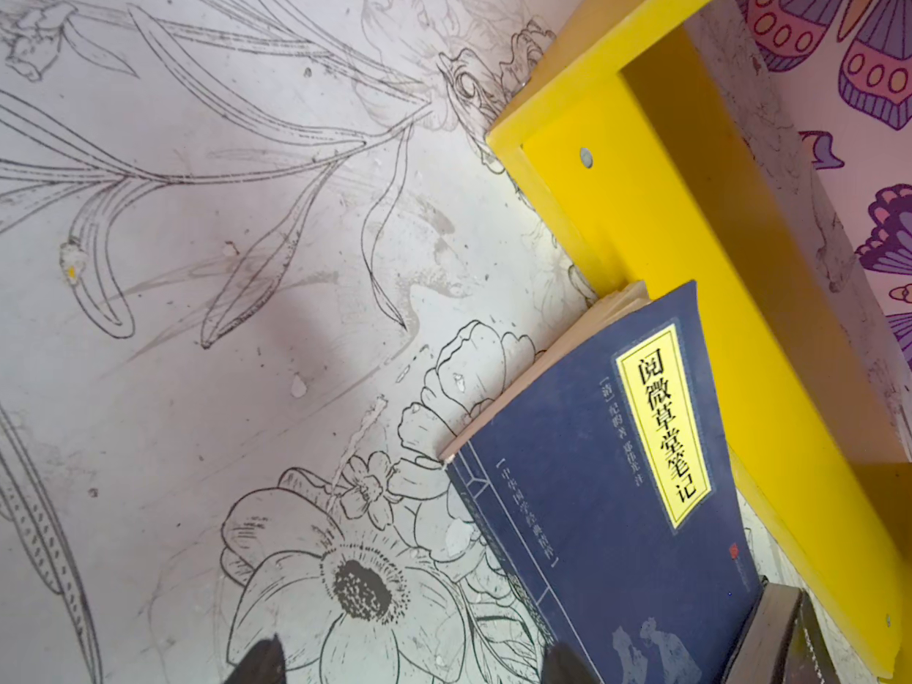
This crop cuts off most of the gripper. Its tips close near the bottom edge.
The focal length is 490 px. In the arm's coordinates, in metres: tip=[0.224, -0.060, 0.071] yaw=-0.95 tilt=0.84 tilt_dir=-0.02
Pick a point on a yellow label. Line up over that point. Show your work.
Yellow label: at (651, 365)
Going straight down, the gripper lands at: (283, 605)
Gap right in the image: about 0.152 m
Gap up in the image: about 0.082 m
Image right, in the arm's axes = (cos(yaw), sin(yaw)) = (cos(-0.95), sin(-0.95)) = (0.582, -0.813)
Image up, in the arm's axes = (-sin(yaw), cos(yaw)) = (0.813, 0.582)
Move = gap right * image right + gap up * image up = 0.152 * (0.582, -0.813) + 0.082 * (0.813, 0.582) = (0.155, -0.076) m
Goal = tip + move = (0.224, -0.060) + (0.155, -0.076) = (0.379, -0.136) m
Distance to move = sqrt(0.155^2 + (-0.076)^2) = 0.173 m
Lined up already (within 0.02 m)? 0.173 >= 0.02, so no
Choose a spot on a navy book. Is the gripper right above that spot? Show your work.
Navy book: at (592, 468)
Going straight down, the gripper lands at: (283, 605)
Gap right in the image: about 0.131 m
Gap up in the image: about 0.039 m
Image right, in the arm's axes = (cos(yaw), sin(yaw)) = (cos(-0.95), sin(-0.95)) = (0.582, -0.813)
Image up, in the arm's axes = (-sin(yaw), cos(yaw)) = (0.813, 0.582)
Move = gap right * image right + gap up * image up = 0.131 * (0.582, -0.813) + 0.039 * (0.813, 0.582) = (0.108, -0.084) m
Goal = tip + move = (0.224, -0.060) + (0.108, -0.084) = (0.332, -0.144) m
Distance to move = sqrt(0.108^2 + (-0.084)^2) = 0.137 m
Lined up (within 0.02 m)? 0.137 >= 0.02, so no
